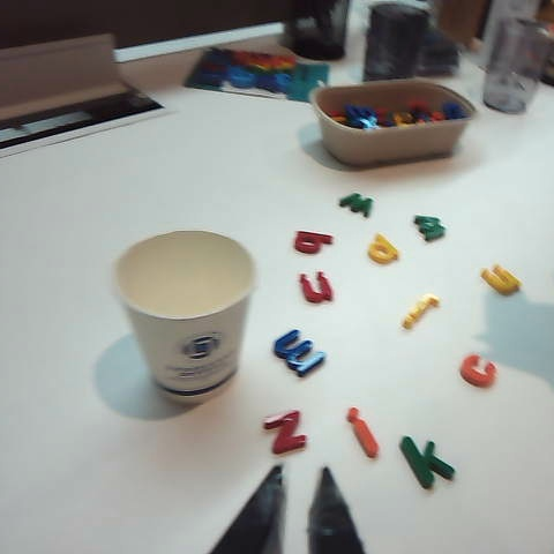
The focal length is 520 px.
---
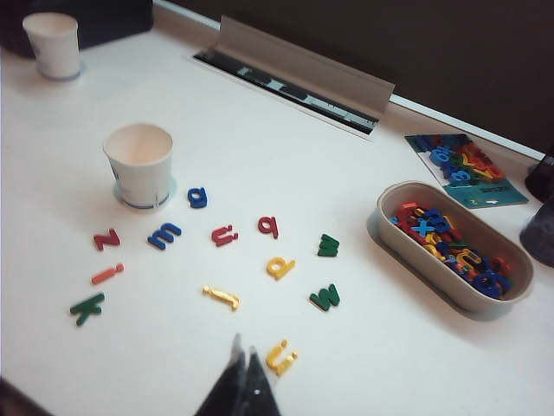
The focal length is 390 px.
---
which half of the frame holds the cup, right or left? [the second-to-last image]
left
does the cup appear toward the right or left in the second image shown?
left
